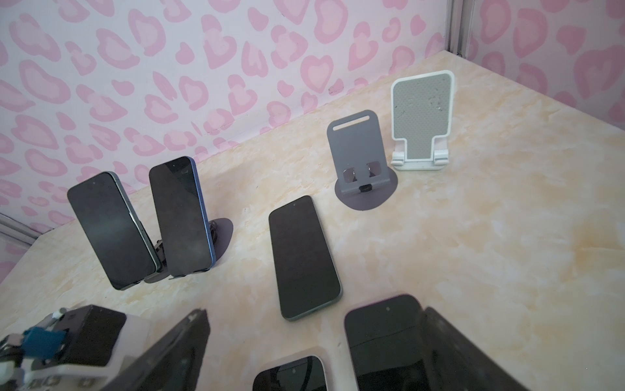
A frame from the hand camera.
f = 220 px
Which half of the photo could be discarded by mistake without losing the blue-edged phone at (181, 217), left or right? right
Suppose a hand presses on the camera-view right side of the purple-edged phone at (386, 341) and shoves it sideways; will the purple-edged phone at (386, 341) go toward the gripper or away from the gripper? toward the gripper
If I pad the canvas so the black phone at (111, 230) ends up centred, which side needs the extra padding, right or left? left
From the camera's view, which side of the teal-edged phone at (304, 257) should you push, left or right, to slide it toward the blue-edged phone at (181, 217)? right
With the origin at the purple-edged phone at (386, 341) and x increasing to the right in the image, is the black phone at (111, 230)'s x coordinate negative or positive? negative
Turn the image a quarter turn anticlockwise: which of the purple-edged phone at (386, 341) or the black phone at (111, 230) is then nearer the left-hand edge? the black phone
